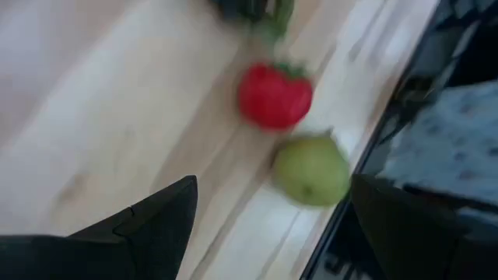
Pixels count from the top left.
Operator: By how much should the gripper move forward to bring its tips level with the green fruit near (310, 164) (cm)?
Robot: 12.2 cm
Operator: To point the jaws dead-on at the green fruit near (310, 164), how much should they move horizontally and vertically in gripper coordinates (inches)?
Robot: 1.8 in right; 1.8 in down
